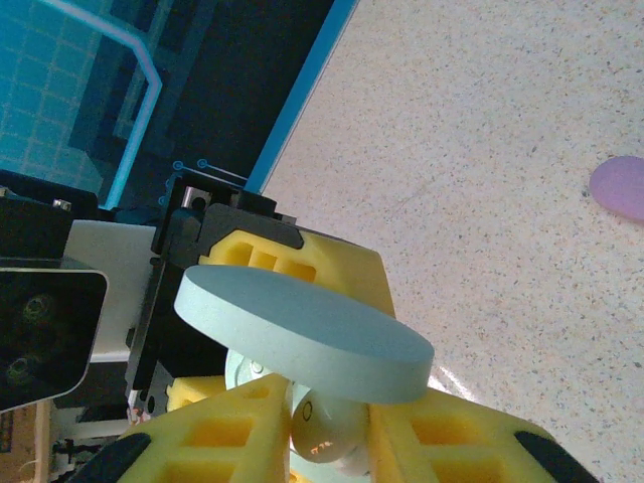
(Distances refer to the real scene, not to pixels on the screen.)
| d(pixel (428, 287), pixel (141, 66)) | 53.5 cm |
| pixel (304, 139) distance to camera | 64.9 cm |
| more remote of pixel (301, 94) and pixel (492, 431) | Pixel (301, 94) |
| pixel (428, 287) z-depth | 42.0 cm |
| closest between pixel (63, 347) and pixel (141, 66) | Pixel (63, 347) |
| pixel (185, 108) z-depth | 66.1 cm |
